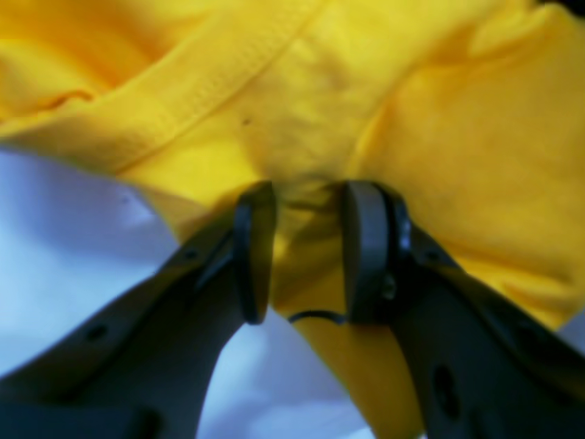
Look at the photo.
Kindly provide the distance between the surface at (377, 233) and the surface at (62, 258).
Approx. 4.5 inches
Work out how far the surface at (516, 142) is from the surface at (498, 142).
Approx. 0.3 inches
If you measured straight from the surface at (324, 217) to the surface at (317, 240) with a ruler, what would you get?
Approx. 0.3 inches
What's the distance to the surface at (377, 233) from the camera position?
Approx. 3.3 inches
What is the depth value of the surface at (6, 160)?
Approx. 4.9 inches
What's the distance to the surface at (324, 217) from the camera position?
Approx. 4.5 inches
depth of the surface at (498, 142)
Approx. 4.2 inches
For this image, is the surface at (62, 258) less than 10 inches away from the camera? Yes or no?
Yes
